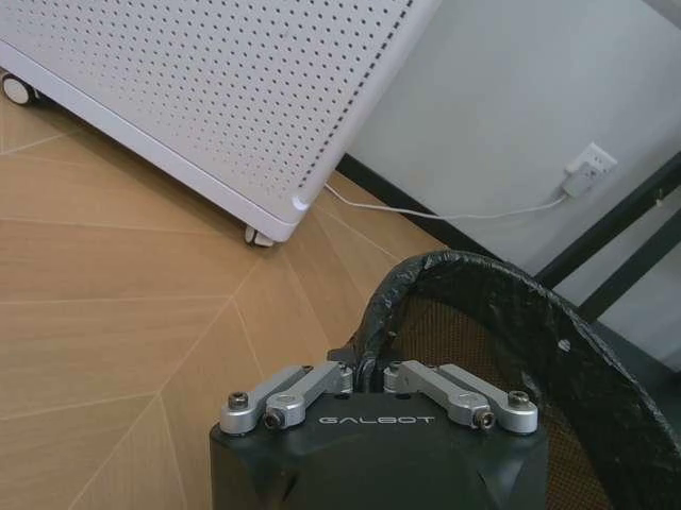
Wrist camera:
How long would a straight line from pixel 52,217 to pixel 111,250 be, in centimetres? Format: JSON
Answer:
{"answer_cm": 9.1}
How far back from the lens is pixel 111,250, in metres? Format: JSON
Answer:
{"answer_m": 0.607}
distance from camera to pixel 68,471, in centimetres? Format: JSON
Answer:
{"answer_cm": 40.2}
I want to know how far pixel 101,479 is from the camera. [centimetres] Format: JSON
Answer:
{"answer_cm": 41.1}
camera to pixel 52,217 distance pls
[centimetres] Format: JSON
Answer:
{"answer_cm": 59.4}
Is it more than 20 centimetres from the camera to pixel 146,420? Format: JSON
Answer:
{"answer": true}
